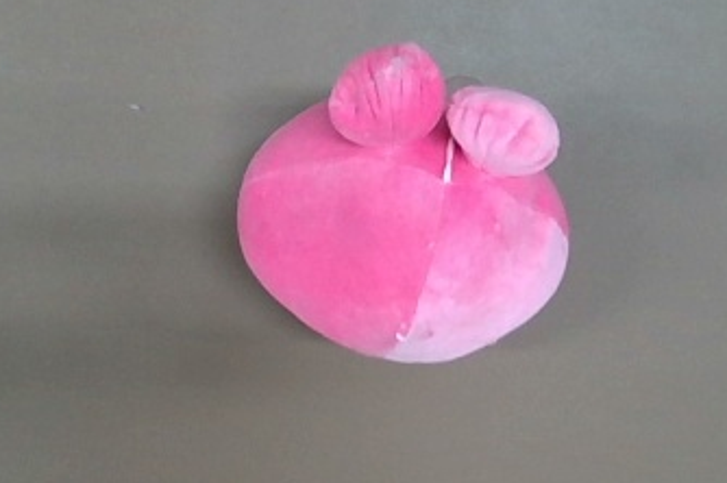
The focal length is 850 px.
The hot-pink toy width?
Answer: 17.7 cm
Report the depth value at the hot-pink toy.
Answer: 41.8 cm
